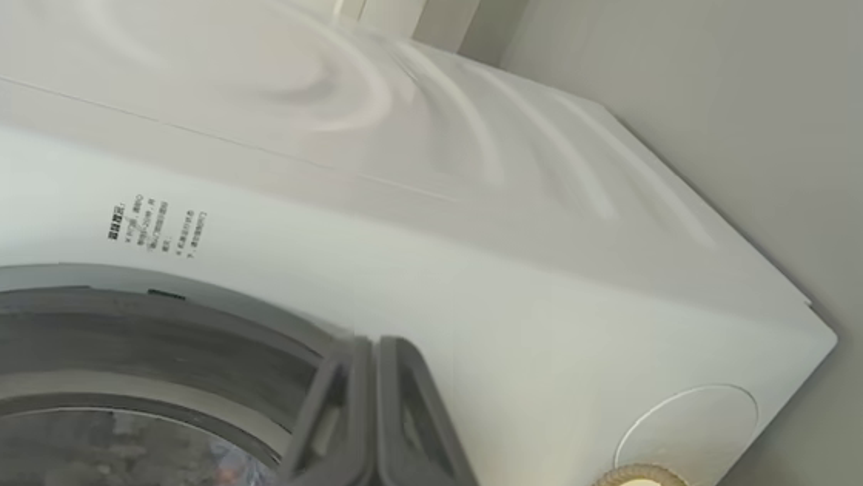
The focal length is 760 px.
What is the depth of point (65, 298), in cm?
39.4
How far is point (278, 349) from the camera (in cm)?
41.4
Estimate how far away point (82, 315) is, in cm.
39.1
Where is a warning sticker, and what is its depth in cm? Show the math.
Location: (151, 224)
Edges: (109, 212), (202, 236)
Span in the image = sqrt((202 - 109)^2 + (236 - 212)^2) = 96 px
Actual span: about 4.9 cm
Depth = focal length * actual span / span in the image = 760 * 4.9 / 96 = 38.8 cm
